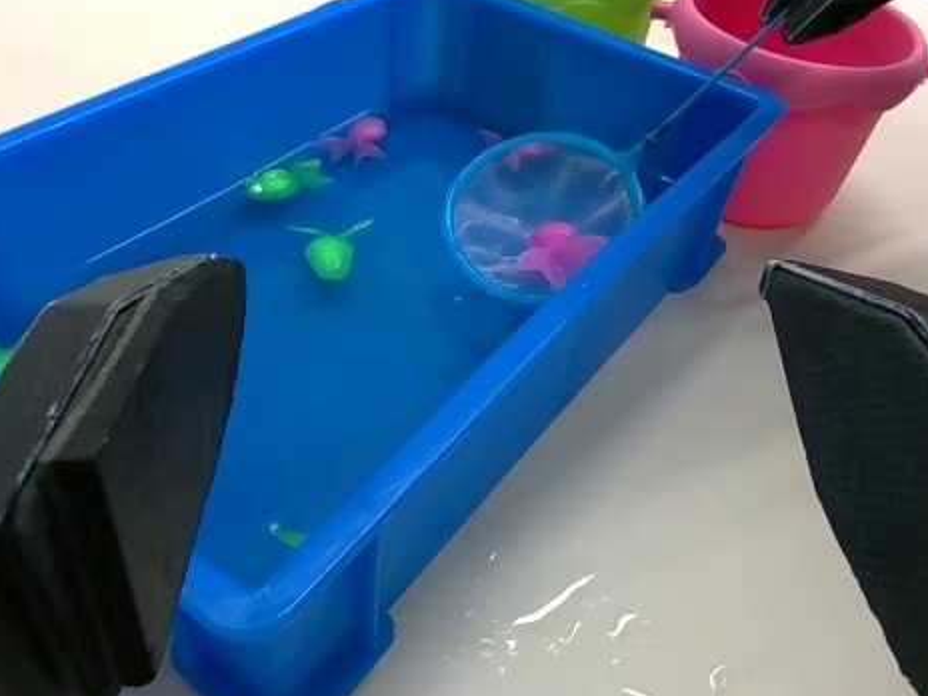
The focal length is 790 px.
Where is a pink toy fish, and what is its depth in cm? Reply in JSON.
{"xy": [365, 135], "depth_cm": 38.1}
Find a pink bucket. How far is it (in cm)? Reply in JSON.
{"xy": [837, 81], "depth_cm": 29.7}
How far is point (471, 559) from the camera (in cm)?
24.0
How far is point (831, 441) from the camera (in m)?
0.09
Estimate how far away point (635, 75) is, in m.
0.34
